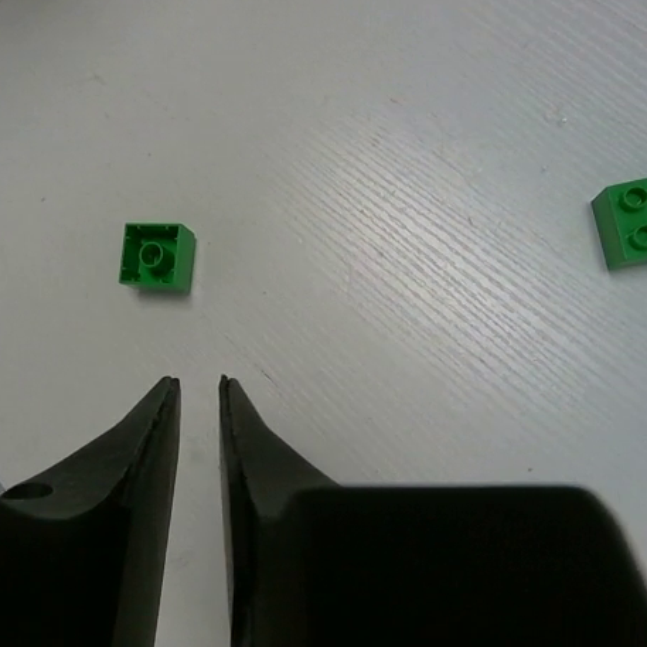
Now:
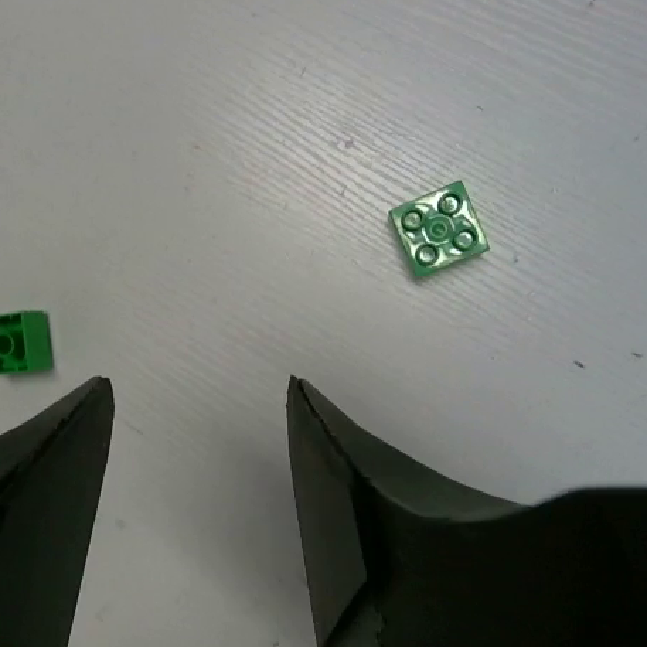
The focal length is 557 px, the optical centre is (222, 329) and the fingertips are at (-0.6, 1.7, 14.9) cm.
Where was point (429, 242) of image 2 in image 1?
out of view
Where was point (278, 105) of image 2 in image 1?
[494, 72]
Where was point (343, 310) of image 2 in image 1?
[521, 288]
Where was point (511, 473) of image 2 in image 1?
out of view
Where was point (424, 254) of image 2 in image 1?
[639, 237]
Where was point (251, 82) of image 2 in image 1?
[471, 44]
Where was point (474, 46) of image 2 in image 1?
out of view
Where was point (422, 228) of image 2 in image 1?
[643, 210]
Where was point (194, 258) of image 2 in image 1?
[367, 210]
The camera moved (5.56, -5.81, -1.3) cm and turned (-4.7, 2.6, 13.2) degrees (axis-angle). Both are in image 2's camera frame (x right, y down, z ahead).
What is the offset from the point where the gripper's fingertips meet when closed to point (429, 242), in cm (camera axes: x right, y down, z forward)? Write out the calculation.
Match in image 1: out of view, so can't triangulate
Estimated depth ≈ 23.0 cm
Right of the camera = (x − centre x) × depth ÷ focal length = (429 − 222) × 23.0 ÷ 557 = 8.5 cm
Down from the camera = (y − centre y) × depth ÷ focal length = (242 − 329) × 23.0 ÷ 557 = -3.6 cm
Offset = (right, down, depth) − fingertips = (8.5, -3.6, 23.0) − (-0.6, 1.7, 14.9) = (9.1, -5.3, 8.1) cm
Would closing now pinch that exact spot? no
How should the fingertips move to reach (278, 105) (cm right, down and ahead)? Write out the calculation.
Match in image 1: (494, 72)
Lens distortion: small
Corrected for the turn = (494, 72) rotated by (4.7, -2.6, -13.2) degrees = (403, -35)
Parallax in y = -35 − 105 = -140 px
Pixels from centre = -35 − 329 = -364 px
Depth = (focal length × move down − pixels from centre × move ahead) ÷ parallax = (557 × (-5.81) − (-364) × (-1.3)) ÷ (-140) = (-3236.17 − 473.2) ÷ (-140) = -3709.37 ÷ (-140) = 26.5 cm
Right of the camera = (x − centre x) × depth ÷ focal length = (278 − 222) × 26.5 ÷ 557 = 2.7 cm
Down from the camera = (y − centre y) × depth ÷ focal length = (105 − 329) × 26.5 ÷ 557 = -10.7 cm
Offset = (right, down, depth) − fingertips = (2.7, -10.7, 26.5) − (-0.6, 1.7, 14.9) = (3.3, -12.4, 11.6) cm
Would closing now pinch that exact spot? no
